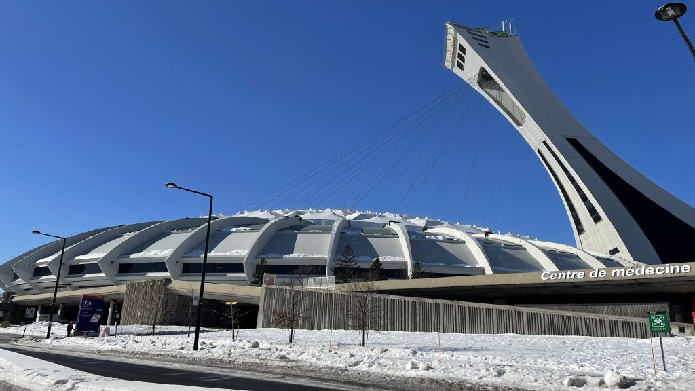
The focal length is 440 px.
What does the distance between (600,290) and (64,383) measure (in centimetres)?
2959

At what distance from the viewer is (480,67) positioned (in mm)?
59562

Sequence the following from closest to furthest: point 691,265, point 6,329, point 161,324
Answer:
1. point 691,265
2. point 161,324
3. point 6,329

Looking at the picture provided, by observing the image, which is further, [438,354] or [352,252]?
[352,252]

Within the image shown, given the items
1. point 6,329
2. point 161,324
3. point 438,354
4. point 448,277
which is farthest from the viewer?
point 6,329

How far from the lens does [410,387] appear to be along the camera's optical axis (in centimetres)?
1124

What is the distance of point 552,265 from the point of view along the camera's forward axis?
51.2 metres

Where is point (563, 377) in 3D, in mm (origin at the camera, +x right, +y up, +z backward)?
(5471, -4612, -11039)

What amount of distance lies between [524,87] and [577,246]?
22787 mm

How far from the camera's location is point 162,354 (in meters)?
20.9

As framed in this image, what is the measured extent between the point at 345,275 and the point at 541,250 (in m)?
26.1

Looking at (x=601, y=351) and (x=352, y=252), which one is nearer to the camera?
(x=601, y=351)

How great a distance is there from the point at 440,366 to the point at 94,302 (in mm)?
29895

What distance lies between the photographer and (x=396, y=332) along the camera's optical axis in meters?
27.4

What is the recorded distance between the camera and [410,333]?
88.3ft

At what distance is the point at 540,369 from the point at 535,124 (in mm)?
49560

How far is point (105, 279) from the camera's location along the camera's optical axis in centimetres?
5866

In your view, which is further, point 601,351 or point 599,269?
point 599,269

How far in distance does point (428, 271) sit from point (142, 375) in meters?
42.2

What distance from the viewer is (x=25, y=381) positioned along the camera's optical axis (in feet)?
24.1

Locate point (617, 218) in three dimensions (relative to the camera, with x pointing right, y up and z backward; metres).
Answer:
(30.73, -2.58, -49.56)

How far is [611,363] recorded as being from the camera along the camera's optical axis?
13.3 metres

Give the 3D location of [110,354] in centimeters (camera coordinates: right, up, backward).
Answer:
(-1250, -835, -2298)
